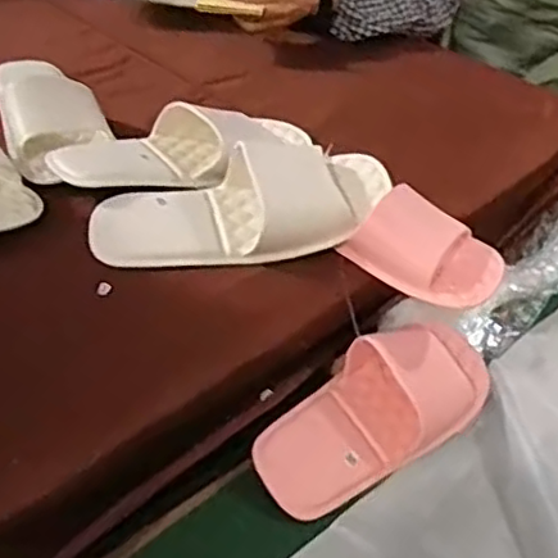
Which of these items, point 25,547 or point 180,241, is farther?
point 180,241

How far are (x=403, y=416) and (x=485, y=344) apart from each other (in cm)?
13.1

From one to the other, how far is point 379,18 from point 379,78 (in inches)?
4.83

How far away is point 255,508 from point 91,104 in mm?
410

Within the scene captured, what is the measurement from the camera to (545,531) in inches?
24.70

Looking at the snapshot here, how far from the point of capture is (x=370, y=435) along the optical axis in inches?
26.08

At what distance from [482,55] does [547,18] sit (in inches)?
9.48

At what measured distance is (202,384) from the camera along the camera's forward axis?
0.580m

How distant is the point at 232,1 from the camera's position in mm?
944

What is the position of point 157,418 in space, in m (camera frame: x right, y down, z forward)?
(-0.085, 0.096, 0.553)

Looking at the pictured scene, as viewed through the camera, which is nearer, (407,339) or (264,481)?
(264,481)

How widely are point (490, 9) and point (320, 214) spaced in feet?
6.924

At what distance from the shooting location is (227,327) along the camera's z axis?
0.646 metres

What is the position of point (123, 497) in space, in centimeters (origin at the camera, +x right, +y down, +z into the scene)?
(-10.4, 14.4, 53.5)

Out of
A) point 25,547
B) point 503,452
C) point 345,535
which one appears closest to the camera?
point 25,547

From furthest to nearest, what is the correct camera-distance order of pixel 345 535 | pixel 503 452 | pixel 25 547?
pixel 503 452 → pixel 345 535 → pixel 25 547

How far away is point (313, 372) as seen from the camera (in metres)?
0.667

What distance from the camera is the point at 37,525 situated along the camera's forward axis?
0.491 meters

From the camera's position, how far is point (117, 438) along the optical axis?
1.765 ft

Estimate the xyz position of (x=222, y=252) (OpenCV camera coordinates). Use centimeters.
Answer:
(-4.8, -2.4, 66.7)

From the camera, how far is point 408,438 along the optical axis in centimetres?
66.5

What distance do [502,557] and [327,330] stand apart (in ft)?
0.693
